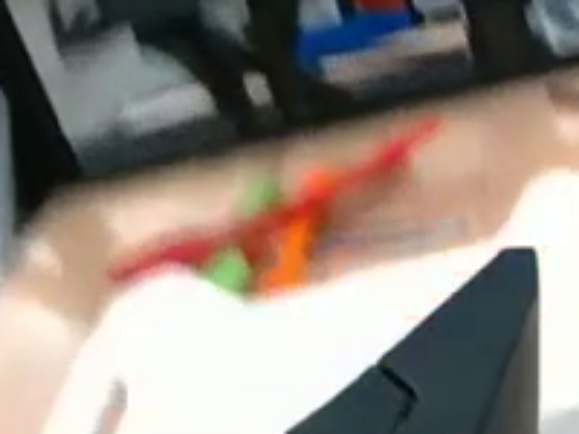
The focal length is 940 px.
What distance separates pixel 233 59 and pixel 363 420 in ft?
1.658

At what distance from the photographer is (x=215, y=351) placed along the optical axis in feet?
1.350

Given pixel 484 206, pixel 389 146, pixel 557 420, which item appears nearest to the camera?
pixel 557 420

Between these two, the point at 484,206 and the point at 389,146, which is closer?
the point at 484,206

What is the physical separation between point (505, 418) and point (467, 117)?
0.611m

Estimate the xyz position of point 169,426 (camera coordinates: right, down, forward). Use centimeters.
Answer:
(-4.3, 8.1, 39.8)

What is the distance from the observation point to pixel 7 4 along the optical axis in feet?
2.387

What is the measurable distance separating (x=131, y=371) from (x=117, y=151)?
40.6 cm

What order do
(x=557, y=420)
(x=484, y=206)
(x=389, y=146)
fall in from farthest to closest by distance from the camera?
(x=389, y=146) > (x=484, y=206) > (x=557, y=420)

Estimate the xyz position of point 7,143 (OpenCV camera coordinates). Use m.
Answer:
(-0.196, -0.056, 0.741)

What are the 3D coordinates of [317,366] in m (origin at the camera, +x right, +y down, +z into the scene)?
(0.014, 0.062, 0.411)

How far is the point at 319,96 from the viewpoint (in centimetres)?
72.4

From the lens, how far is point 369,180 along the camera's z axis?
62.5 centimetres

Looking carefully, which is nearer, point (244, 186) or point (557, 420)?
point (557, 420)

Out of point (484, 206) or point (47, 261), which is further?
point (47, 261)

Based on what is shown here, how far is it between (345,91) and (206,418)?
359 millimetres

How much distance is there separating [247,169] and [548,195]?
0.365 meters

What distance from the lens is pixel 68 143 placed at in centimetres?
77.7

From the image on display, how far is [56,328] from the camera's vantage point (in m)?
0.590

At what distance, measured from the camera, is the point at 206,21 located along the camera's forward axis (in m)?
0.541

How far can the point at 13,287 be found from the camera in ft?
2.162

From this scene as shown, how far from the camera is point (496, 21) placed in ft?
2.226

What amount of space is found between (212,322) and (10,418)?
0.521ft
